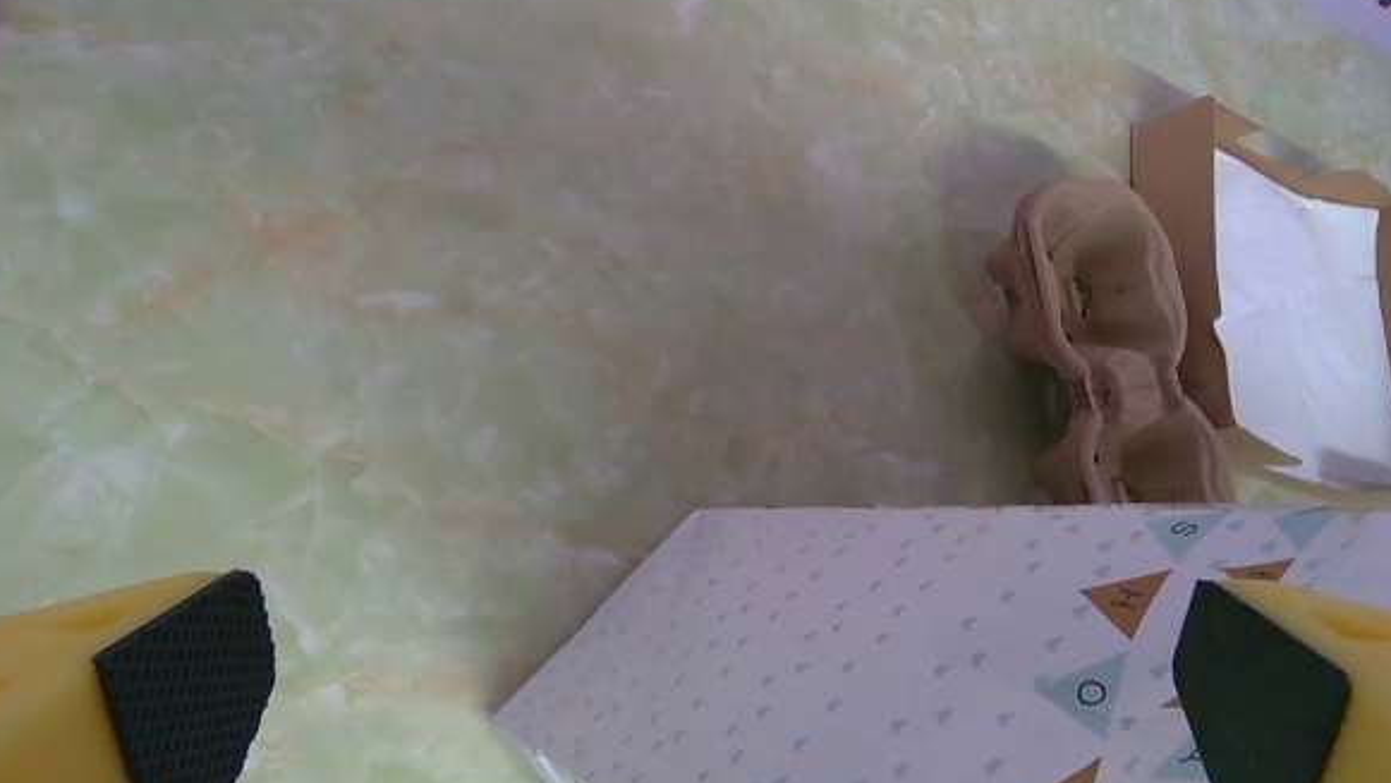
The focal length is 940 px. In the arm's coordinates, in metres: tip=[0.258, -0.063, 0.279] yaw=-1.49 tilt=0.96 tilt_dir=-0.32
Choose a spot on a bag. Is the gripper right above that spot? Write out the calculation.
Bag: at (973, 657)
Spot straight below the gripper: (339, 584)
Error right in the image: about 0.103 m
Error up in the image: about -0.013 m
Image right, in the arm's axes = (cos(yaw), sin(yaw)) = (cos(-1.49), sin(-1.49)) = (0.081, -0.997)
Image up, in the arm's axes = (-sin(yaw), cos(yaw)) = (0.997, 0.081)
Move = error right * image right + error up * image up = 0.103 * (0.081, -0.997) + (-0.013) * (0.997, 0.081) = (-0.005, -0.104) m
Goal = tip + move = (0.258, -0.063) + (-0.005, -0.104) = (0.253, -0.167) m
Length of the move = sqrt((-0.005)^2 + (-0.104)^2) = 0.104 m
Lined up (within 0.02 m)? 0.104 >= 0.02, so no
